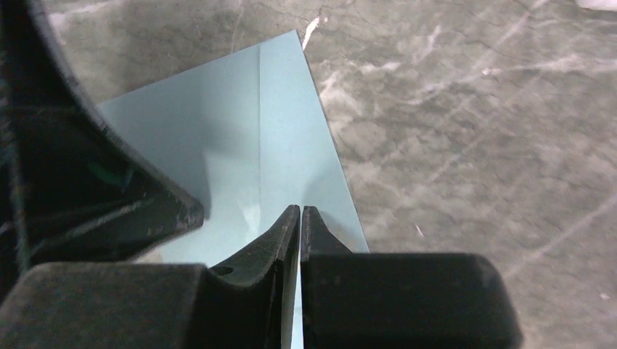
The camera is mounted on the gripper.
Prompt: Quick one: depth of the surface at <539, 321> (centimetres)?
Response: 18.4 cm from the camera.

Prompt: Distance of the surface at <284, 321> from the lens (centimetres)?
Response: Close to 9.1 cm.

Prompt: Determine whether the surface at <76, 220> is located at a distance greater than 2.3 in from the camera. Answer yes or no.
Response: Yes.

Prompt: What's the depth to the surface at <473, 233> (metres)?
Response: Around 0.171 m.

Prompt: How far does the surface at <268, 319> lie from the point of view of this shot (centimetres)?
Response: About 6.1 cm from the camera.

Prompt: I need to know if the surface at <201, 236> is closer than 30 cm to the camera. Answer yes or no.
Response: Yes.

